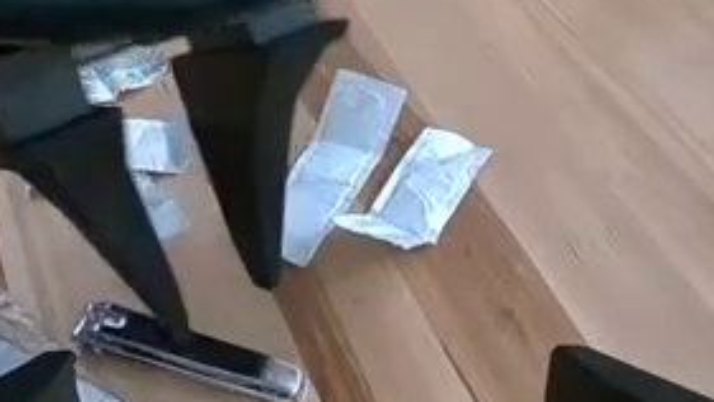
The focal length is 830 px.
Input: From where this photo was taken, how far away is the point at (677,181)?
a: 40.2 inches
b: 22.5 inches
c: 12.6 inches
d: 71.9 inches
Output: c
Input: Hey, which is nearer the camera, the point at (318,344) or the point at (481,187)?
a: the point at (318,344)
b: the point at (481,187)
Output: a
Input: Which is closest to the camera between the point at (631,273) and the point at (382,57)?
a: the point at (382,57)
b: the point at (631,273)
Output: b
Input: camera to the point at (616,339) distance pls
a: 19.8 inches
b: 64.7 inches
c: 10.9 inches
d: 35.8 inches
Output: c
